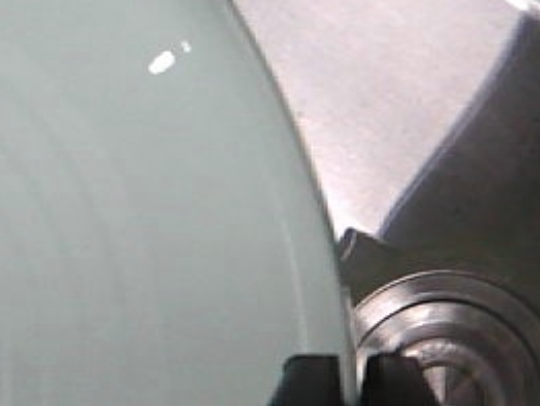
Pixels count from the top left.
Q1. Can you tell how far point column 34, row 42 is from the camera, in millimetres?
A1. 145 mm.

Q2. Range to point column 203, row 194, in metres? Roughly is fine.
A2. 0.14 m.

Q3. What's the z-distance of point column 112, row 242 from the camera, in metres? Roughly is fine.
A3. 0.14 m.

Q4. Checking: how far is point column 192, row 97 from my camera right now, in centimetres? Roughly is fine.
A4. 14 cm.

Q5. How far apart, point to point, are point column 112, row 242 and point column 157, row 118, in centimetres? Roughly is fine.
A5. 2 cm.

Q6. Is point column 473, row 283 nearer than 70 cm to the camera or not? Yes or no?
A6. Yes.

